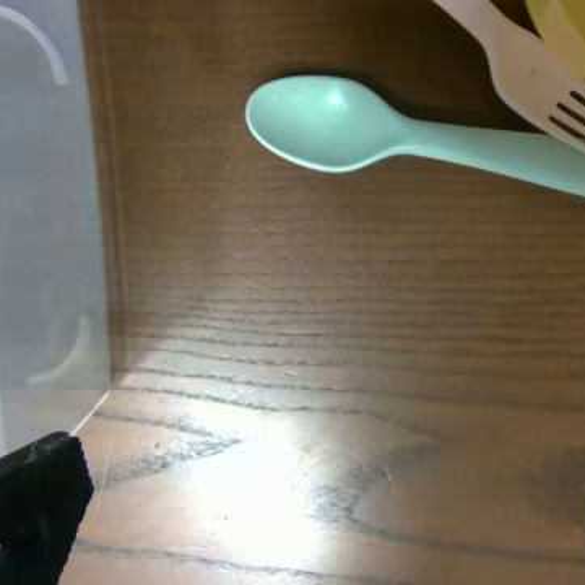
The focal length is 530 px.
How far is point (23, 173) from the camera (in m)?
0.20
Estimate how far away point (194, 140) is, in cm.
20.1
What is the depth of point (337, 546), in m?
0.23
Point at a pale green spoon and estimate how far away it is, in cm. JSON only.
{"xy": [324, 122], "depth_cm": 19.0}
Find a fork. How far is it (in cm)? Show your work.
Pixel: (540, 88)
Edges: (501, 99), (547, 48)
Apparent size = √((547 - 501)² + (99 - 48)²) = 69 px
True size ≈ 2.4 cm
Depth = focal length × true size / apparent size = 530 × 2.4 / 69 = 18.4 cm
